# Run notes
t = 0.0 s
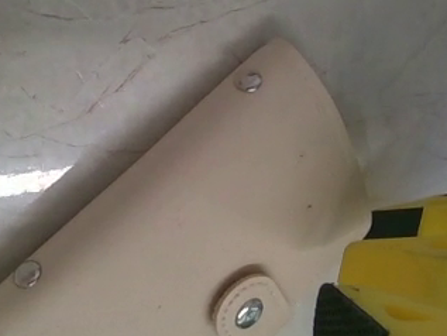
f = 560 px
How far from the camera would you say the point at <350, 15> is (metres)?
Its depth is about 0.174 m.
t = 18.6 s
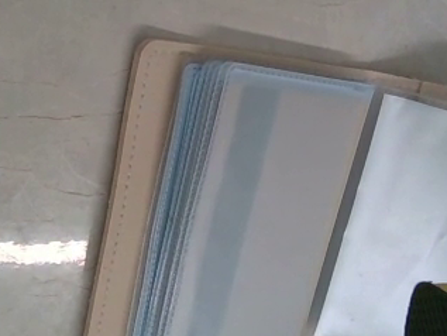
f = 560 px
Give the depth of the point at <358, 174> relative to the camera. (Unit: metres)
Estimated at 0.193 m.
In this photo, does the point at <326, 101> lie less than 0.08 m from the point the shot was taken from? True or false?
False
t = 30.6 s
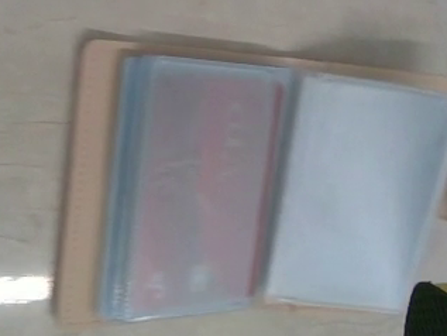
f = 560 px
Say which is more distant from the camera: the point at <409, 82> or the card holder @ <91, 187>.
The point at <409, 82>, I'd say.
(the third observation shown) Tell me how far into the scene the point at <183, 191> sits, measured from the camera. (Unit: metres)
0.201 m or so.
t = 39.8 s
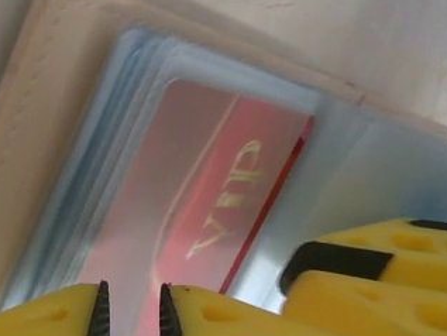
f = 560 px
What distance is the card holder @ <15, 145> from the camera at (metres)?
The card holder @ <15, 145> sits about 0.087 m away.
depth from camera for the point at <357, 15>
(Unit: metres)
Close to 0.145 m.
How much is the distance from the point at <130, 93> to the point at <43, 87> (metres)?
Straight line: 0.015 m.
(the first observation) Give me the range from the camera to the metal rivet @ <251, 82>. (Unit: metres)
That's 0.144 m.
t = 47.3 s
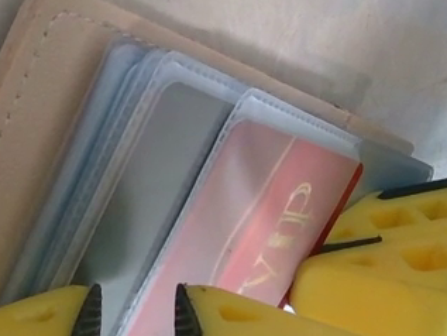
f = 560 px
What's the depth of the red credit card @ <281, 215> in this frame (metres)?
0.124 m from the camera.
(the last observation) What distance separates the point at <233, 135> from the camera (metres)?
It's about 0.099 m away.
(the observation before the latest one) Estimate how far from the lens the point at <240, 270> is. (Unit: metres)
The point at <240, 270> sits about 0.144 m away.
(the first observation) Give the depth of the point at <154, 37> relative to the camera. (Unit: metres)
The camera is 0.132 m from the point at <154, 37>.
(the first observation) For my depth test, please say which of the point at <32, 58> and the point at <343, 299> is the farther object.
The point at <32, 58> lies farther out.
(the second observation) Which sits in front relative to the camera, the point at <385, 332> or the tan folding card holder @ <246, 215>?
The tan folding card holder @ <246, 215> sits closer.
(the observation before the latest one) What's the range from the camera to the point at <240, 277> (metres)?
It's 0.146 m away.
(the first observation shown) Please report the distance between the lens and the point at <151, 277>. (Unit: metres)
Maybe 0.143 m.
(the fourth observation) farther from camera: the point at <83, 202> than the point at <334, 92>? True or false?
False
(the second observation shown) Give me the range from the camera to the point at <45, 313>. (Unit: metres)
About 0.165 m.
